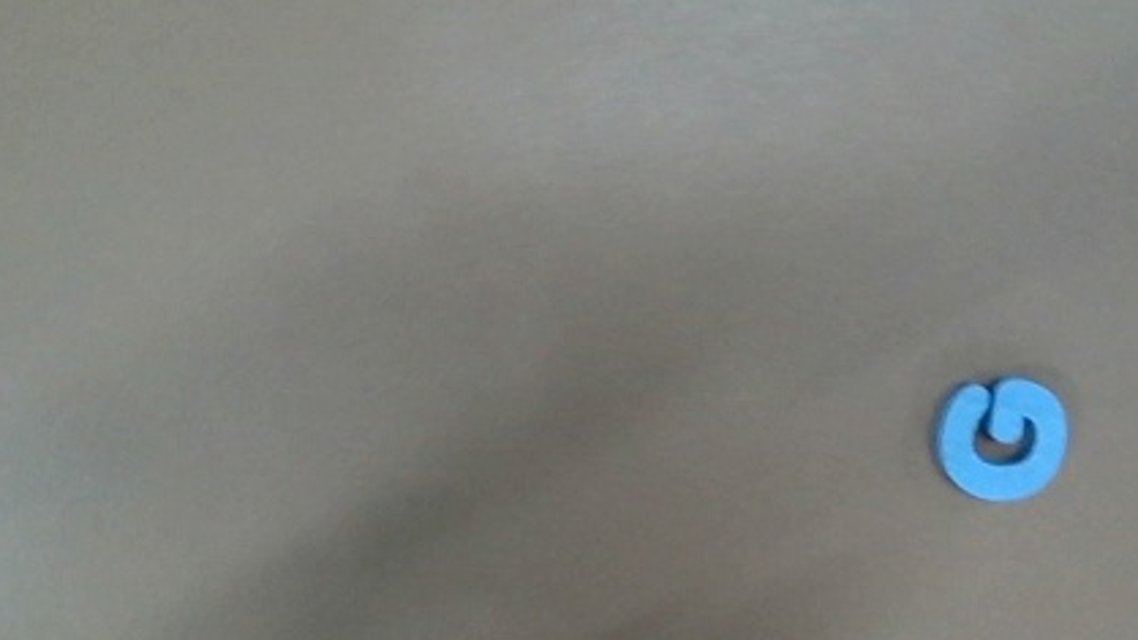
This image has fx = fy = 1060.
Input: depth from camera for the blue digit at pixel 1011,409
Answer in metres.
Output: 0.26 metres
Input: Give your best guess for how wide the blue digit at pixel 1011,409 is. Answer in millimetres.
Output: 33 millimetres
